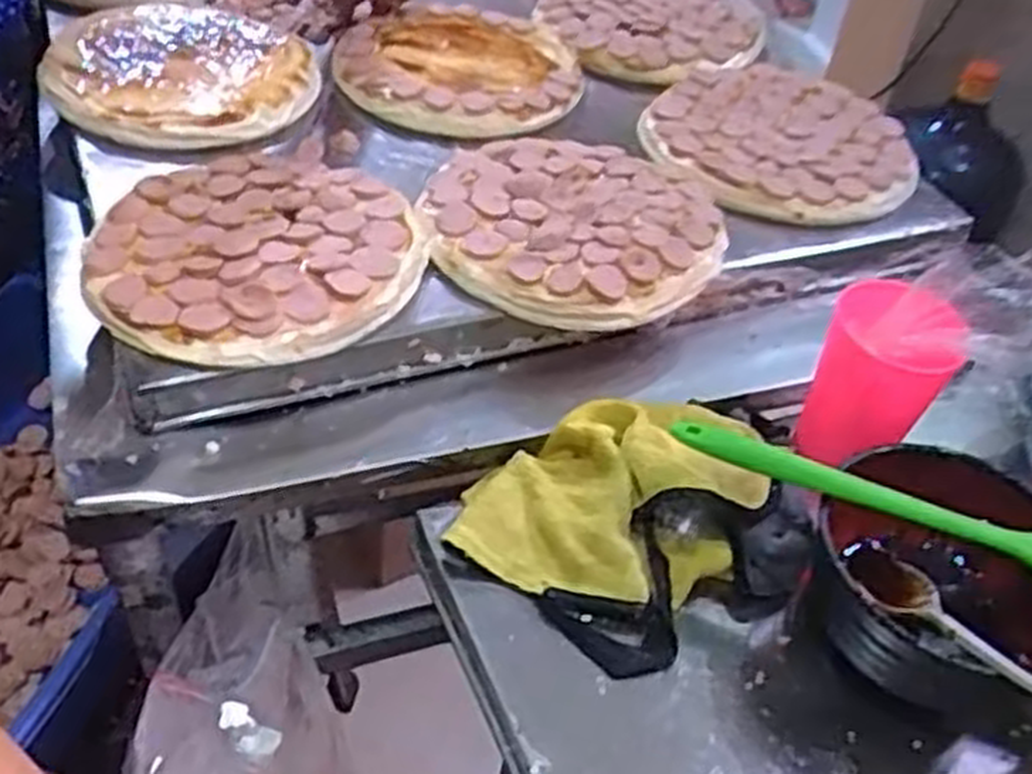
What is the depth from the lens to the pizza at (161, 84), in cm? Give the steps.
Edge pixels: (36, 75), (321, 75)
Physical size parallel to the image plane ≈ 21.1 cm
Size in the image = 321 - 36 = 285 px
Focal length ≈ 1000 px
Depth = focal length * physical size / size in the image = 1000 * 21.1 / 285 = 74.0 cm
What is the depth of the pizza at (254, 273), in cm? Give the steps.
Edge pixels: (82, 255), (430, 255)
Physical size parallel to the image plane ≈ 20.9 cm
Size in the image = 430 - 82 = 348 px
Depth = focal length * physical size / size in the image = 1000 * 20.9 / 348 = 60.1 cm
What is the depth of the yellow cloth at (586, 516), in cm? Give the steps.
Edge pixels: (484, 477), (762, 505)
Physical size parallel to the image plane ≈ 15.4 cm
Size in the image = sqrt((762 - 484)^2 + (505 - 477)^2) = 279 px
Depth = focal length * physical size / size in the image = 1000 * 15.4 / 279 = 55.2 cm
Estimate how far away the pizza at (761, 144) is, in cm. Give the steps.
Edge pixels: (642, 110), (917, 187)
Physical size parallel to the image plane ≈ 21.9 cm
Size in the image = sqrt((917 - 642)^2 + (187 - 110)^2) = 286 px
Depth = focal length * physical size / size in the image = 1000 * 21.9 / 286 = 76.6 cm
